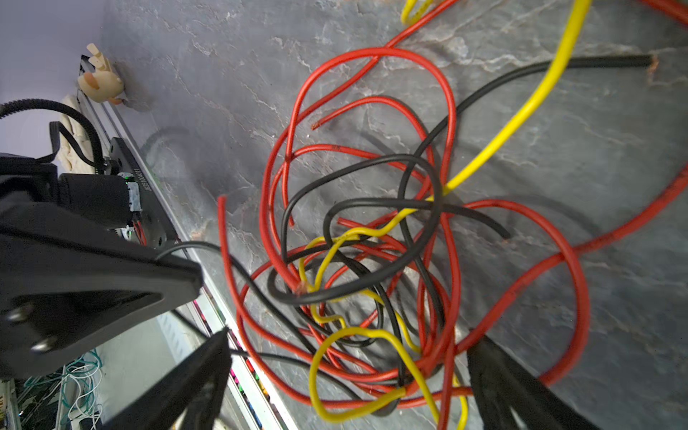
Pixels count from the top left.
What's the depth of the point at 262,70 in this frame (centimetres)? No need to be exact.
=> Somewhere near 18 centimetres.
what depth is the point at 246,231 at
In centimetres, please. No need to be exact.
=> I'd estimate 20 centimetres.
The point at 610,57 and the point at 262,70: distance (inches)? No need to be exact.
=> Somewhere around 8 inches.
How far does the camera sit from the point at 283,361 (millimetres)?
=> About 183 millimetres.
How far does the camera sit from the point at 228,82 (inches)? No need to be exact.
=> 8 inches or so.
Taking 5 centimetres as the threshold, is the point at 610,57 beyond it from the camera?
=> Yep.
